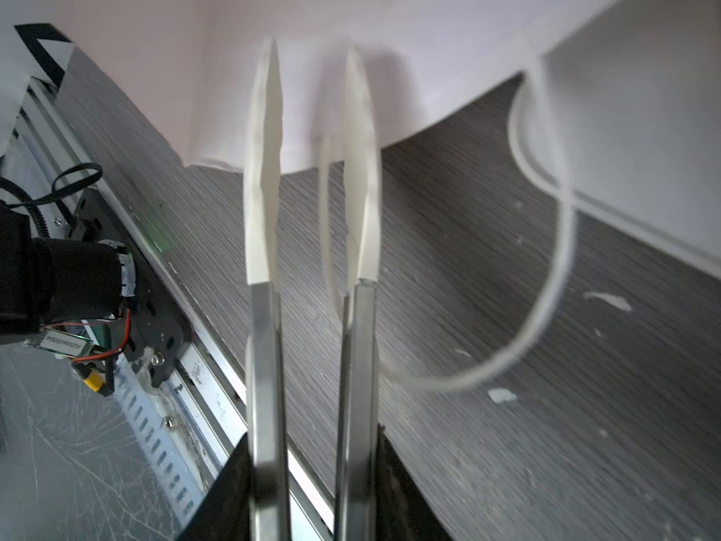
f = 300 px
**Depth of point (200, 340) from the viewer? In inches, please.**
Somewhere near 9.0 in.

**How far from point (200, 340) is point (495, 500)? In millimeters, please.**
215 mm or so.

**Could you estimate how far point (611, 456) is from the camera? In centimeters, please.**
14.9 cm from the camera.

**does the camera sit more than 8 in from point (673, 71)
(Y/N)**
N.

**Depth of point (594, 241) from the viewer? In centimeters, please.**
It's about 15.2 cm away.

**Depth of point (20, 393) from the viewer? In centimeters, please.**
31.6 cm from the camera.

